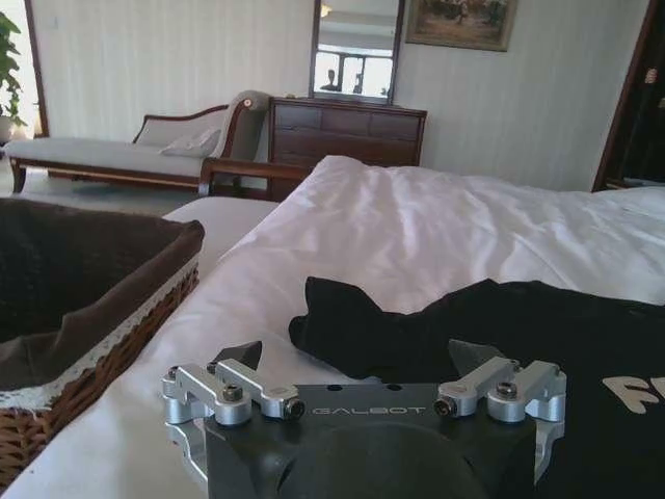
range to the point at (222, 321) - 34 centimetres
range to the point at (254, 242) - 55 centimetres
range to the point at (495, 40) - 321 centimetres
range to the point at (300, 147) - 312 centimetres
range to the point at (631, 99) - 314 centimetres
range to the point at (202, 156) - 299 centimetres
